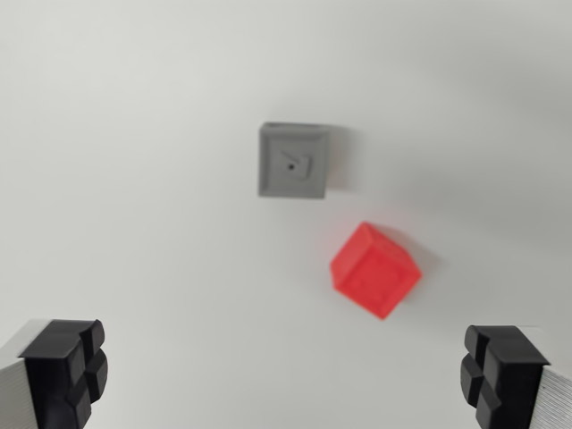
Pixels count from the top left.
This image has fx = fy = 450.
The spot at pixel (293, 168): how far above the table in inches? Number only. 2.1
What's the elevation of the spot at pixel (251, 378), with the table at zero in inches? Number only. 0.0
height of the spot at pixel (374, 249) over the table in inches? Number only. 2.0
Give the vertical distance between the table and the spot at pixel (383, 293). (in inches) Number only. 2.1
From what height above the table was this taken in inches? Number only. 16.0
